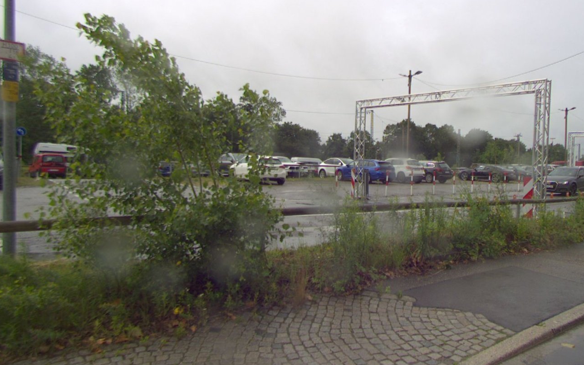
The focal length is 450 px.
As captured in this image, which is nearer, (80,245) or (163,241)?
(80,245)

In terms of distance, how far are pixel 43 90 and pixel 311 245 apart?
398 cm

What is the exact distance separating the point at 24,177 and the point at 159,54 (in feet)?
5.21

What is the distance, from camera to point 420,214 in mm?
6723

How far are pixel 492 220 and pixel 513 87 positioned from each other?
5174 millimetres

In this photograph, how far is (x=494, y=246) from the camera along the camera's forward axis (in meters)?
7.09

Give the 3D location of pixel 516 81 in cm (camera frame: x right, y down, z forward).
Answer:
(600, -259, 1150)

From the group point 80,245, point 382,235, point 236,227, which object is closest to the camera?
point 80,245

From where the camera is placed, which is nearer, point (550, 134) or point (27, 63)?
point (27, 63)

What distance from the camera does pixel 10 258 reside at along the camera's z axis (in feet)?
14.2

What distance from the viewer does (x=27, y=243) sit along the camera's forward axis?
188 inches

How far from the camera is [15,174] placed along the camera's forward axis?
5.16 meters

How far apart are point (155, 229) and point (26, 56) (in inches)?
96.2

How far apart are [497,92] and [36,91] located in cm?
1129

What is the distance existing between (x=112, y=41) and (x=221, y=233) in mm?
2130

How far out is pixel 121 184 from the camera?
4.36 meters

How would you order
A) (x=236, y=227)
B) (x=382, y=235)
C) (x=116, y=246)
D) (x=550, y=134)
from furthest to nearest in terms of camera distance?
(x=550, y=134) → (x=382, y=235) → (x=236, y=227) → (x=116, y=246)

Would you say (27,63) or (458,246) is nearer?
(27,63)

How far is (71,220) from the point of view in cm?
431

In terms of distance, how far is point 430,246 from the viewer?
6717 mm

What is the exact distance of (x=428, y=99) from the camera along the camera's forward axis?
45.7 feet

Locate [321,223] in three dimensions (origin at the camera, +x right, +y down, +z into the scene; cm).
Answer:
(35, 46, 521)

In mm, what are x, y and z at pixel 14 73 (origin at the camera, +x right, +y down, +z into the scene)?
(-2911, -1105, 5077)
